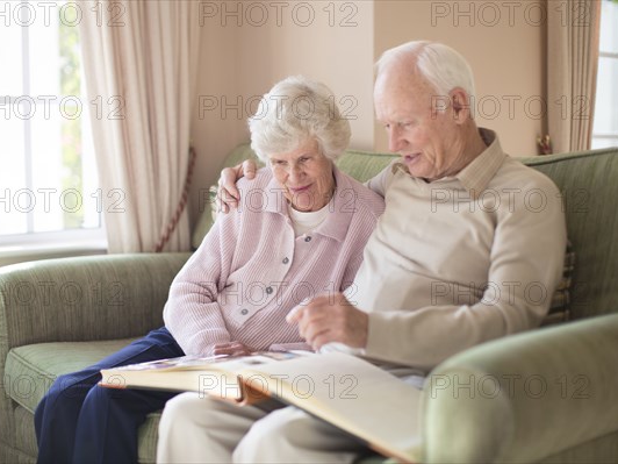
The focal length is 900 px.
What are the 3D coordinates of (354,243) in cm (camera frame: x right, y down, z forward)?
(12, 3, 233)

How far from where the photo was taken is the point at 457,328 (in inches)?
69.6

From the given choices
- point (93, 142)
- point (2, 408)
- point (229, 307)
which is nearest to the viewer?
point (229, 307)

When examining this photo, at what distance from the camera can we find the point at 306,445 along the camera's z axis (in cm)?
171

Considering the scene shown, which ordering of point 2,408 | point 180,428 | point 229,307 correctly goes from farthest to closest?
point 2,408, point 229,307, point 180,428

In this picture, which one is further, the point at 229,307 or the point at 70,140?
the point at 70,140

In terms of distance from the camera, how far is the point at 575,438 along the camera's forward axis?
5.39 feet

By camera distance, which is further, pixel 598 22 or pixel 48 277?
pixel 598 22

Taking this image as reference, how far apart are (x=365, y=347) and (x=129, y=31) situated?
1.97 meters

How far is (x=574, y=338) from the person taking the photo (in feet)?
5.37

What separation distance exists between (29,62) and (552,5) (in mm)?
2074

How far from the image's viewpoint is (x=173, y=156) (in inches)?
136

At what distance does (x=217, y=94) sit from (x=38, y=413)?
69.1 inches

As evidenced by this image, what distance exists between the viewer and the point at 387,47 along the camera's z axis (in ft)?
10.1

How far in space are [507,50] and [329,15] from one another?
2.46 ft

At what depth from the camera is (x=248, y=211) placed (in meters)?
2.42

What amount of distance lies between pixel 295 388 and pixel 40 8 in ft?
7.60

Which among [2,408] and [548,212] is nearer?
[548,212]

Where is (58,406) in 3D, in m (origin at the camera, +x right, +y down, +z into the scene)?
(-0.62, 0.43, 2.25)

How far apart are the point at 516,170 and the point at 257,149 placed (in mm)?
698

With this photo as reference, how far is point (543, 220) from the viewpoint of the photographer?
1.87 meters

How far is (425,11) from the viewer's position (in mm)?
3203

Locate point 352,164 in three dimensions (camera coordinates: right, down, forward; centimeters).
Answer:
(14, -21, 282)
